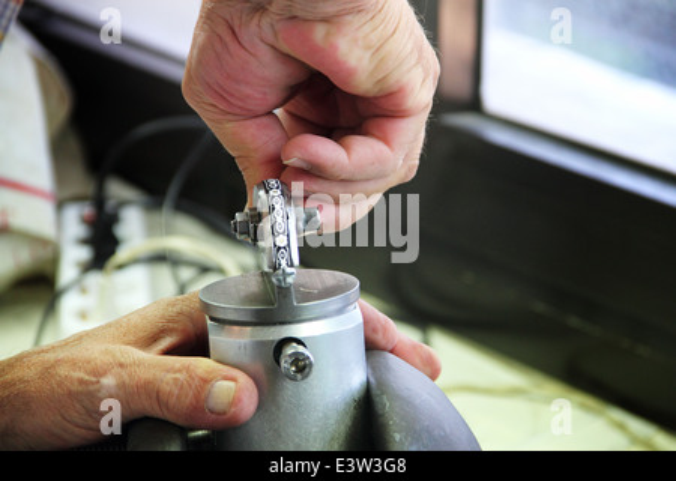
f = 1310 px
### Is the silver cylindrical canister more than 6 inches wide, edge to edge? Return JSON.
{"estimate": false}

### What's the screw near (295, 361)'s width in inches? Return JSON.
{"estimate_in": 0.5}

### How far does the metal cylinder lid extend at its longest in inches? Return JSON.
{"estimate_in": 2.4}

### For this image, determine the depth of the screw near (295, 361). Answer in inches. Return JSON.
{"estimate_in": 19.6}

